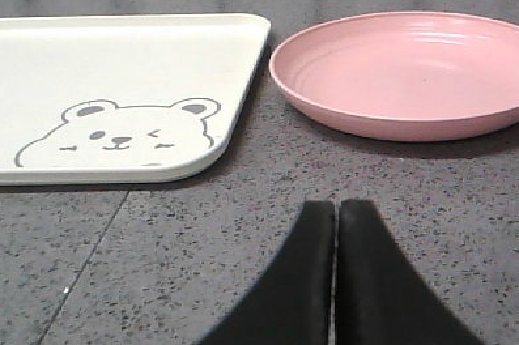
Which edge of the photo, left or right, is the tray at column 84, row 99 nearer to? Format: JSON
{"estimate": "left"}

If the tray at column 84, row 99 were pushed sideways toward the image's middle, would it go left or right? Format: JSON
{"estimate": "right"}

